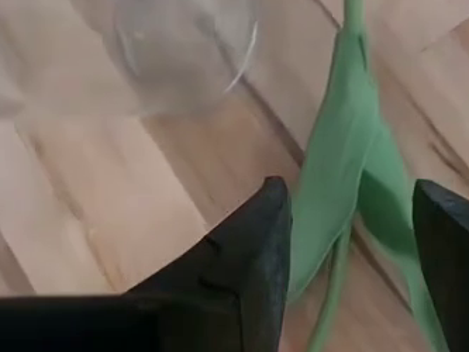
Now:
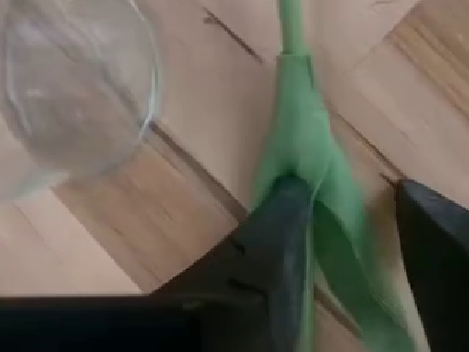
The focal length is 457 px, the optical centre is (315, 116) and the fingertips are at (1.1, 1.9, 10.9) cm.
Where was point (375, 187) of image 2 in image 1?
[423, 158]
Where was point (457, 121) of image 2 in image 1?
out of view
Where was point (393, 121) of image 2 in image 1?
[448, 102]
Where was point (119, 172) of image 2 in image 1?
[204, 114]
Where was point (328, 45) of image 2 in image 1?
[398, 30]
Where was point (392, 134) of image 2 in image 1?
[446, 111]
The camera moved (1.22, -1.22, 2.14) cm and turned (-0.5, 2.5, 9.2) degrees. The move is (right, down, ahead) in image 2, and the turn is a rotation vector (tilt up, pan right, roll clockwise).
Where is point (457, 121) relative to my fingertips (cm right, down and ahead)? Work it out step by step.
In image 1: out of view, so can't triangulate
Depth: about 10.5 cm
Right of the camera = (x - centre x) * depth / focal length = (457 - 315) * 10.5 / 457 = 3.3 cm
Down from the camera = (y - centre y) * depth / focal length = (121 - 116) * 10.5 / 457 = 0.1 cm
From the fingertips = (right, down, depth) - fingertips = (3.3, 0.1, 10.5) - (1.1, 1.9, 10.9) = (2.2, -1.8, -0.4) cm
Between the fingers? maybe
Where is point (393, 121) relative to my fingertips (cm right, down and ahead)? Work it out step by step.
In image 1: (448, 102)
Lens distortion: small
With the camera's turn undone = (448, 102) rotated by (0.5, -2.5, -9.2) degrees = (423, 79)
Shift in y = 79 - 121 = -42 px
Pixels from centre = 79 - 116 = -37 px
Depth = (focal length * move down - pixels from centre * move ahead) / shift = (457 * (-1.22) - (-37) * 2.14) / (-42) = (-557.54 - (-79.18)) / (-42) = -478.36 / (-42) = 11.4 cm
Right of the camera = (x - centre x) * depth / focal length = (393 - 315) * 11.4 / 457 = 1.9 cm
Down from the camera = (y - centre y) * depth / focal length = (121 - 116) * 11.4 / 457 = 0.1 cm
From the fingertips = (right, down, depth) - fingertips = (1.9, 0.1, 11.4) - (1.1, 1.9, 10.9) = (0.8, -1.8, 0.5) cm
Between the fingers? maybe
